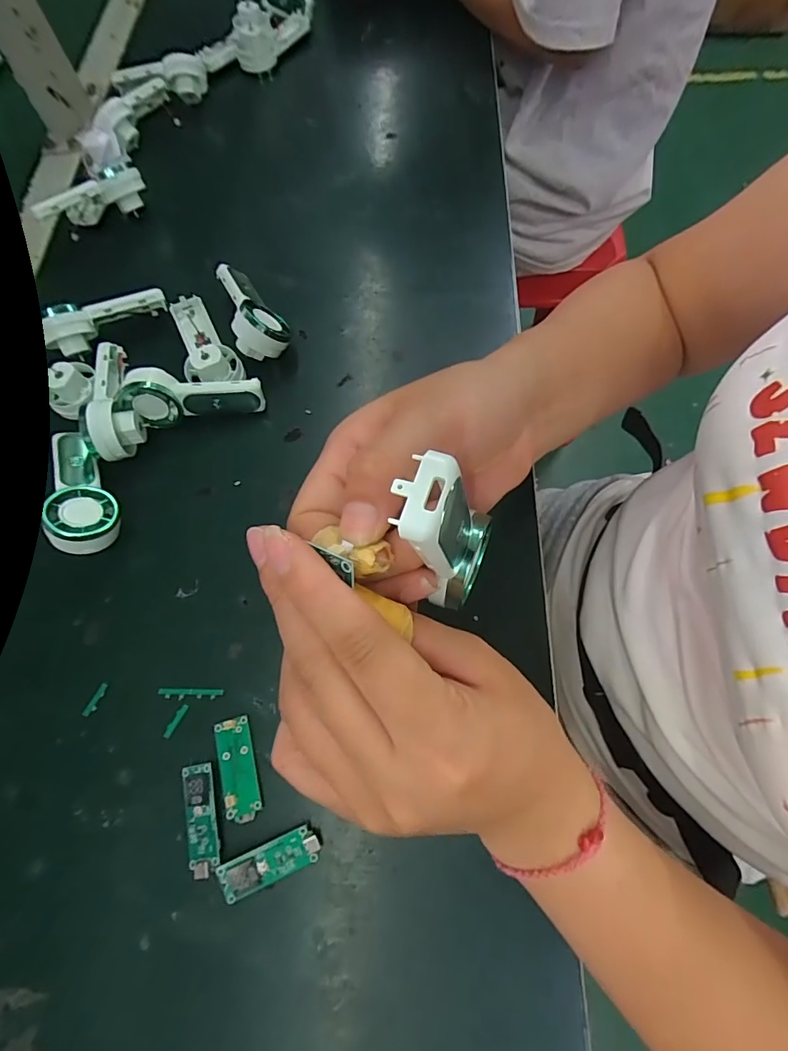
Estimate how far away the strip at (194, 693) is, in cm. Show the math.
Edge pixels: (157, 694), (224, 694)
Physical span ≈ 3.8 cm
Apparent span = 224 - 157 = 67 px
Focal length ≈ 470 px
Depth = focal length * physical span / apparent span = 470 * 3.8 / 67 = 26.7 cm
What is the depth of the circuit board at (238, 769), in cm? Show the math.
Edge pixels: (230, 719), (245, 824)
Physical span ≈ 5.7 cm
Apparent span = sqrt((245 - 230)^2 + (824 - 719)^2) = 106 px
Depth = focal length * physical span / apparent span = 470 * 5.7 / 106 = 25.3 cm
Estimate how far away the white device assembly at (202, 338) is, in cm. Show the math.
Edge pixels: (195, 295), (216, 382)
Physical span ≈ 6.5 cm
Apparent span = sqrt((216 - 195)^2 + (382 - 295)^2) = 89 px
Depth = focal length * physical span / apparent span = 470 * 6.5 / 89 = 34.3 cm
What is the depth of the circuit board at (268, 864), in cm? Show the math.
Edge pixels: (220, 888), (319, 839)
Physical span ≈ 5.6 cm
Apparent span = sqrt((319 - 220)^2 + (888 - 839)^2) = 110 px
Depth = focal length * physical span / apparent span = 470 * 5.6 / 110 = 23.9 cm
